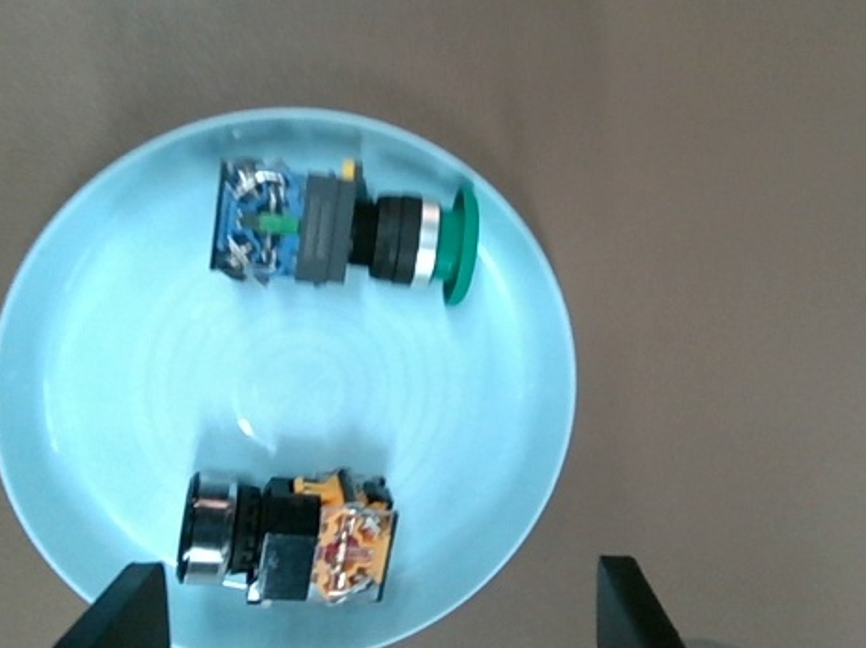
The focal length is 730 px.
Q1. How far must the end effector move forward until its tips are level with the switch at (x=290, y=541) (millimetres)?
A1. Around 61 millimetres.

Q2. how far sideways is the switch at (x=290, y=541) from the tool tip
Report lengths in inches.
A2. 1.3 inches to the left.

